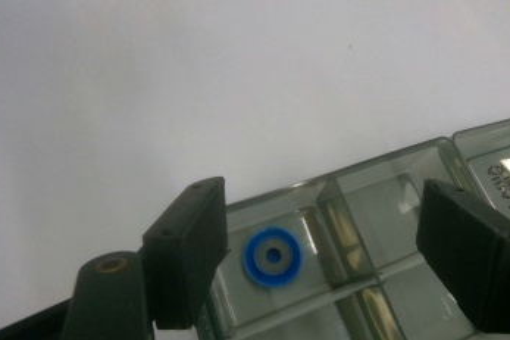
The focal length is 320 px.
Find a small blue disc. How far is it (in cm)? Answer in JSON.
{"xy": [274, 261], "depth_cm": 16.1}
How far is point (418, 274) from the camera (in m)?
0.176
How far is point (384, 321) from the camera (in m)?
0.154
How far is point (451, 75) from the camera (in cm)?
23.2
